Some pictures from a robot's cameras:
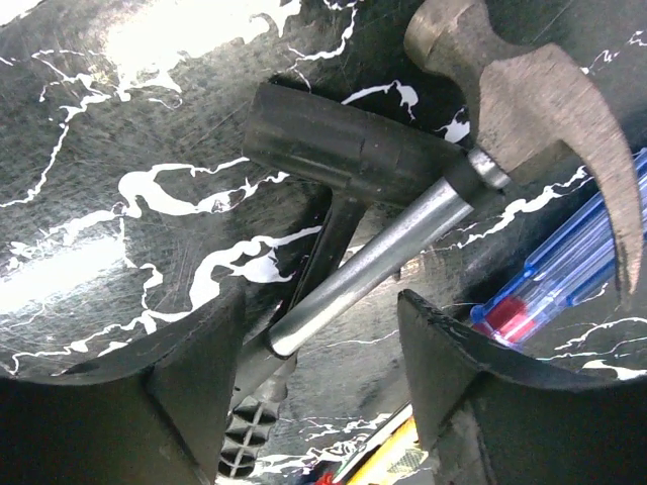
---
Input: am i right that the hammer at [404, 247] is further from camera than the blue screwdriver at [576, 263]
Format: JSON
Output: {"answer": false}
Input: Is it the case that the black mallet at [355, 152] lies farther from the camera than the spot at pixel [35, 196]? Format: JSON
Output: {"answer": false}
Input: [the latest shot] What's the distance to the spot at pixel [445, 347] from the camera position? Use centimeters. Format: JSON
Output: {"answer_cm": 9.4}
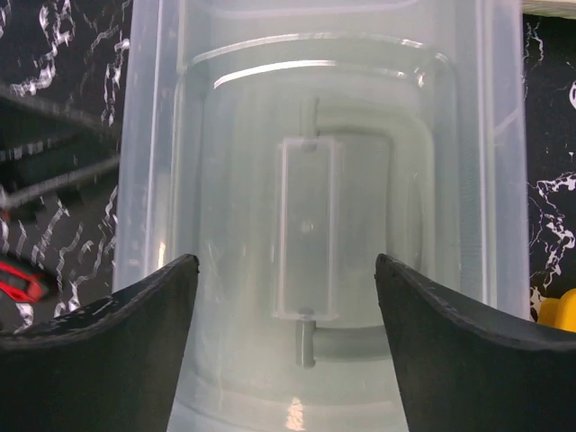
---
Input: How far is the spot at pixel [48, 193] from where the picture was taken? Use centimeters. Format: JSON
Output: {"answer_cm": 19.3}
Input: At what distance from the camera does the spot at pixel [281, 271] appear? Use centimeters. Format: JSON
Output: {"answer_cm": 16.1}
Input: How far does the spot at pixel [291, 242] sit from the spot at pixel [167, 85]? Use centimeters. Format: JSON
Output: {"answer_cm": 10.4}
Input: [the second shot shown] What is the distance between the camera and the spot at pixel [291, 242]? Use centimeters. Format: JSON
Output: {"answer_cm": 16.0}
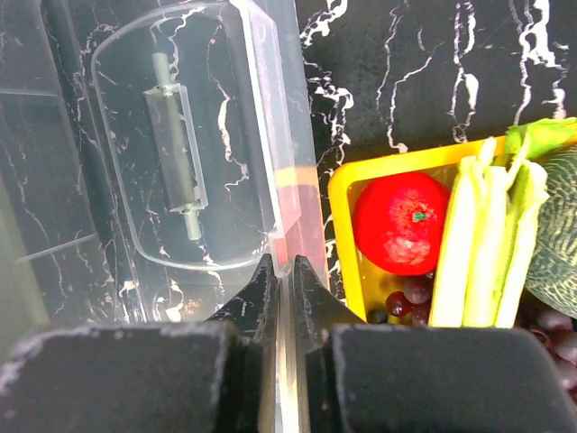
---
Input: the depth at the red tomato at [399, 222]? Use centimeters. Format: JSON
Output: {"answer_cm": 22.8}
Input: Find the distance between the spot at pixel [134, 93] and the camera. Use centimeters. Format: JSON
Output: {"answer_cm": 27.1}
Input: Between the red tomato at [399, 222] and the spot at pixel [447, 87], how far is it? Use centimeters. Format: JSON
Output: {"answer_cm": 12.8}
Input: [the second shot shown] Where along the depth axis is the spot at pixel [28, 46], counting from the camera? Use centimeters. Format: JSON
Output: {"answer_cm": 42.6}
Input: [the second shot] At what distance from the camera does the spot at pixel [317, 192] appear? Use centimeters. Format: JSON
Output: {"answer_cm": 16.0}
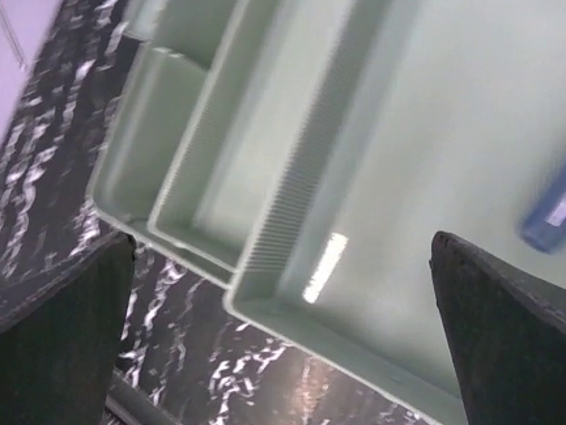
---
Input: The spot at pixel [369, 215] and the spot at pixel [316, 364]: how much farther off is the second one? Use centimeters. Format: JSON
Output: {"answer_cm": 20.8}
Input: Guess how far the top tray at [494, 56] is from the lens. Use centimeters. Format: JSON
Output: {"answer_cm": 24.4}
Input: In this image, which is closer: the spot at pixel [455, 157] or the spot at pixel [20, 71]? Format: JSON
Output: {"answer": "spot at pixel [455, 157]"}
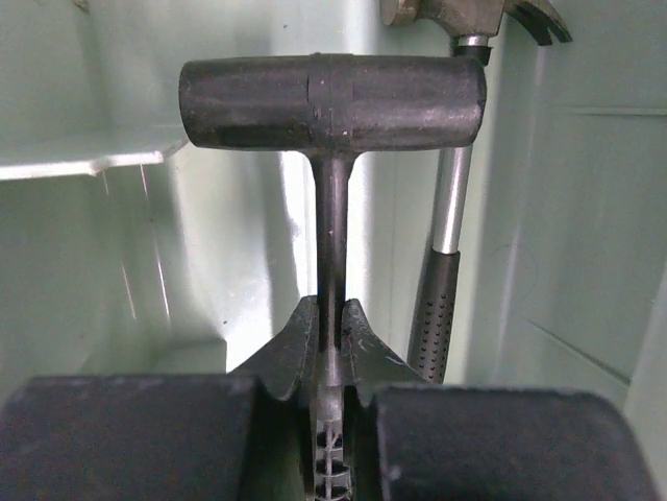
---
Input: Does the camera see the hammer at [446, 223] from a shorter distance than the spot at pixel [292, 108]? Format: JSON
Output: {"answer": false}
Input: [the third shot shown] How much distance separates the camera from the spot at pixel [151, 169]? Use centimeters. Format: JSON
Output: {"answer_cm": 28.4}
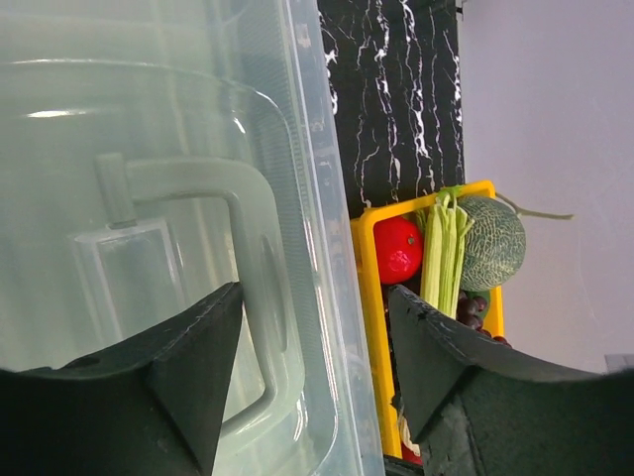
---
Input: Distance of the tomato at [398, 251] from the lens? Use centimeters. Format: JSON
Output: {"answer_cm": 40.9}
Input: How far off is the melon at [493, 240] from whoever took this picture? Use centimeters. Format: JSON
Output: {"answer_cm": 43.5}
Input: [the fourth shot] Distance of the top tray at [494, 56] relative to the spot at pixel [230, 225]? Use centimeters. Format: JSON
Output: {"answer_cm": 21.7}
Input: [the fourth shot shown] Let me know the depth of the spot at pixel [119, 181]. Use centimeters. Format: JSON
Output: {"answer_cm": 49.5}
